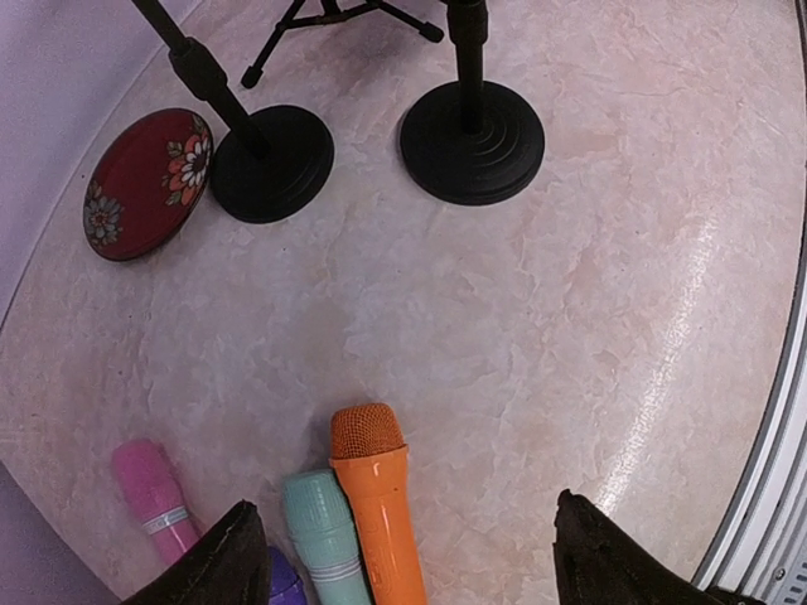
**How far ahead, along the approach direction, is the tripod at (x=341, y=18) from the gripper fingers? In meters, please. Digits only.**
0.389

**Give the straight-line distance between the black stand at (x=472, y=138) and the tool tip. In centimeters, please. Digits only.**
28.6

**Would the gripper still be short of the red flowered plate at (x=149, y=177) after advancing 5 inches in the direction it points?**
yes

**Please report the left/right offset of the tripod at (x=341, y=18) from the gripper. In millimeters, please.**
61 left

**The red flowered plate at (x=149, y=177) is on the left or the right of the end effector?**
left

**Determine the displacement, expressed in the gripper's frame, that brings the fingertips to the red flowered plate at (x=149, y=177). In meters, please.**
0.243 left / 0.034 up / 0.321 forward

